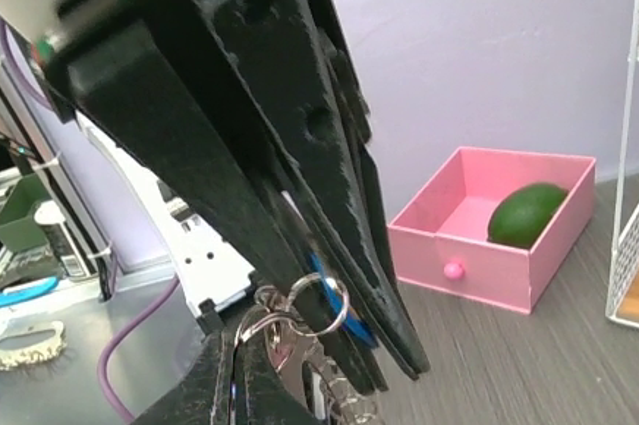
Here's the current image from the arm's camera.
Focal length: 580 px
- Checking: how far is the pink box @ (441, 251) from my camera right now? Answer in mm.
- 571 millimetres
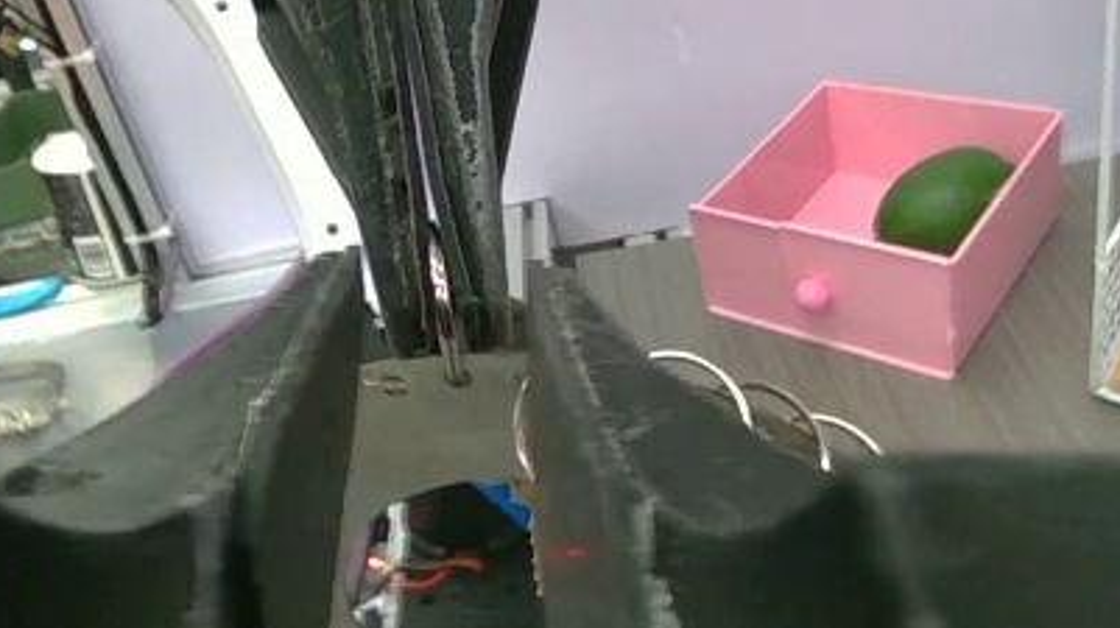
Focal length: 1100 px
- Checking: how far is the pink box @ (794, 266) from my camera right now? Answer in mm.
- 596 millimetres
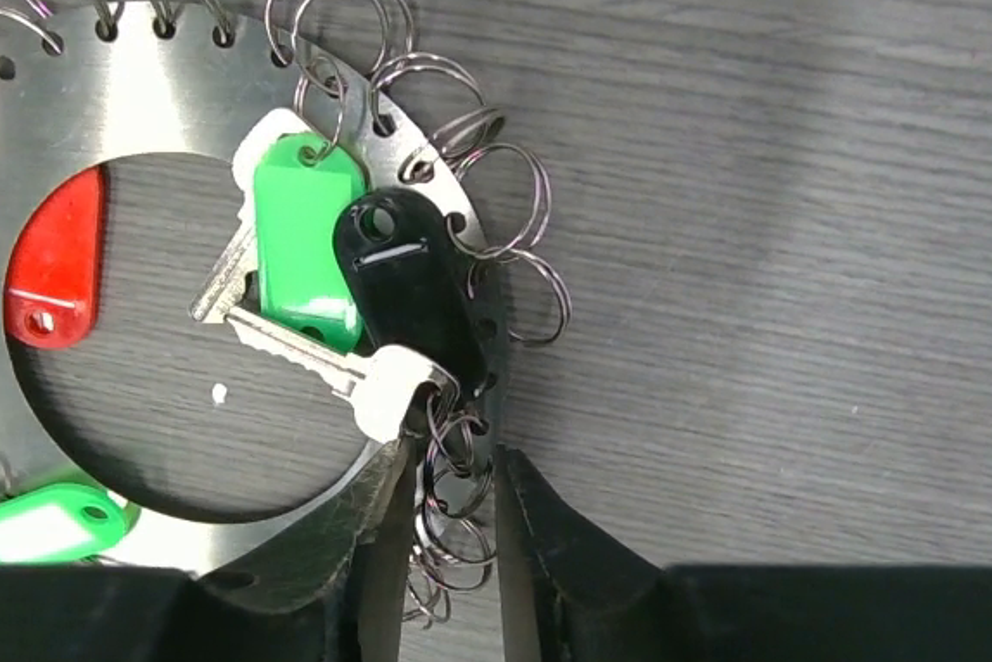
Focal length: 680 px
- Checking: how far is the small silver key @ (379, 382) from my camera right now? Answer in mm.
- 142 millimetres
